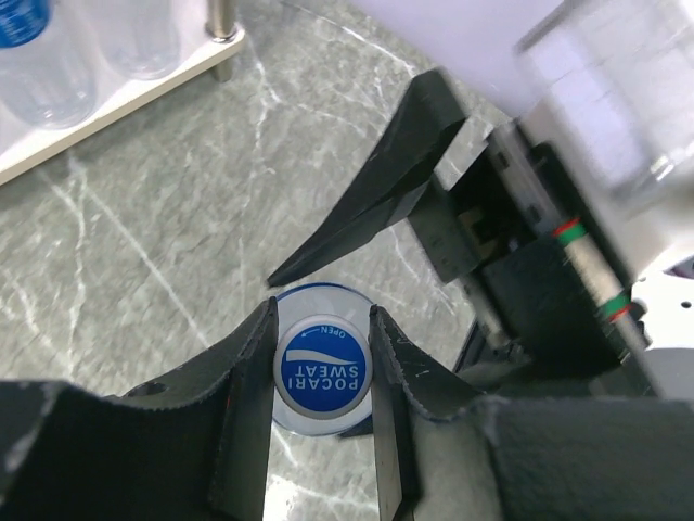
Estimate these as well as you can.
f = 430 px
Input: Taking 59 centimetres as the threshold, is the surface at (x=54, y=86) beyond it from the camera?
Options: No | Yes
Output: No
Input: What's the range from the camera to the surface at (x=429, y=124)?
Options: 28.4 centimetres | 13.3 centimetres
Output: 13.3 centimetres
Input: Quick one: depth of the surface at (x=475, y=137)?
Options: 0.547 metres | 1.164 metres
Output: 0.547 metres
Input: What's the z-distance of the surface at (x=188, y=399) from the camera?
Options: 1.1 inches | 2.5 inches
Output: 2.5 inches
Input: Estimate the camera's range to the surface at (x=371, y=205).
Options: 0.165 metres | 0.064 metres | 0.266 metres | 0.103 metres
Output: 0.165 metres
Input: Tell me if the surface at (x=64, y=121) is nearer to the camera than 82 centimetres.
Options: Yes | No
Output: Yes
